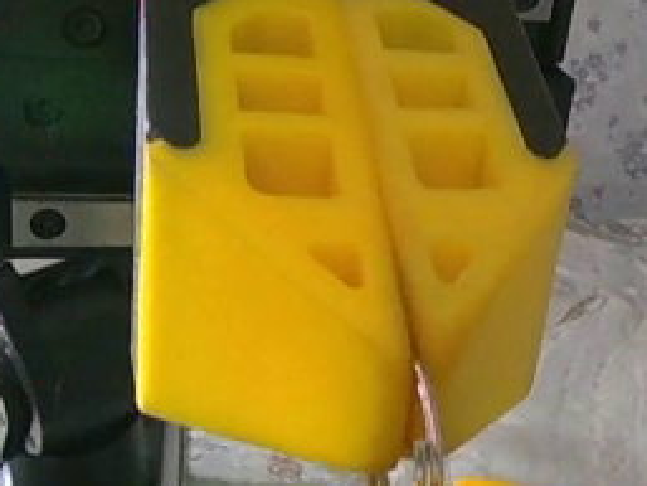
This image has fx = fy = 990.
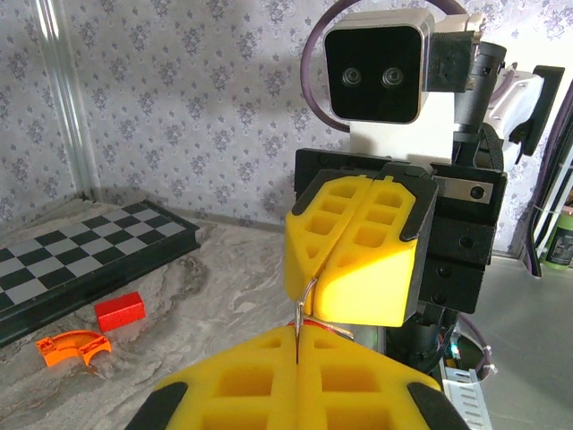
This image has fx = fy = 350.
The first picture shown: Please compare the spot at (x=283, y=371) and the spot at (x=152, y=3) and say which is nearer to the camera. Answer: spot at (x=283, y=371)
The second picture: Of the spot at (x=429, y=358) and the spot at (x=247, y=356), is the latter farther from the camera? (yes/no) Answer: no
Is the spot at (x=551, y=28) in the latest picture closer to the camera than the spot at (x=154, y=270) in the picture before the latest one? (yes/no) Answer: no
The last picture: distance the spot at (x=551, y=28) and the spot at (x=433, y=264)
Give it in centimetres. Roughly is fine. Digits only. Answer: 62
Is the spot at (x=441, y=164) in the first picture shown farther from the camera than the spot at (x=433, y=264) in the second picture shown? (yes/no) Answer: no
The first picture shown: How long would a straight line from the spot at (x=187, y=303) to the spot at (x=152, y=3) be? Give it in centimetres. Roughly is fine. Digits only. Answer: 4
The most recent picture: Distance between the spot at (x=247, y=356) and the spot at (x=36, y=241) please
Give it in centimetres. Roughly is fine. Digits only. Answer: 67
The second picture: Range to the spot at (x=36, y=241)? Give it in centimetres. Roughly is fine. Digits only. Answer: 59
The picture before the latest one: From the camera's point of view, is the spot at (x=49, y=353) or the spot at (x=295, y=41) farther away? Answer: spot at (x=49, y=353)
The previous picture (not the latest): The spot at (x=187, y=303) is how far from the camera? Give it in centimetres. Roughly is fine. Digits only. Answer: 11
